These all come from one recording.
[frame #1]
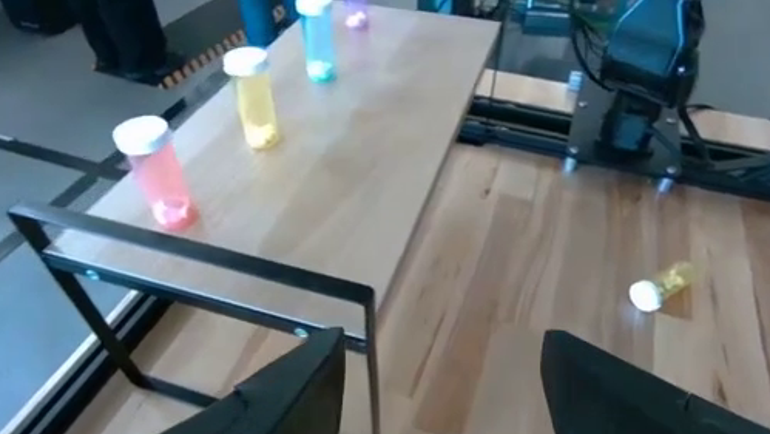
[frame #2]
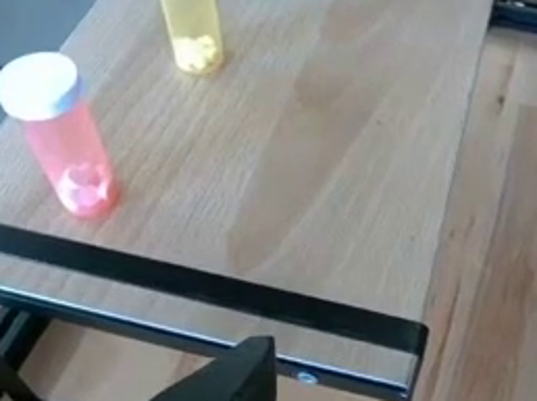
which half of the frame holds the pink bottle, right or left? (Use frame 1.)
Left.
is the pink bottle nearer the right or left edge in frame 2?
Left.
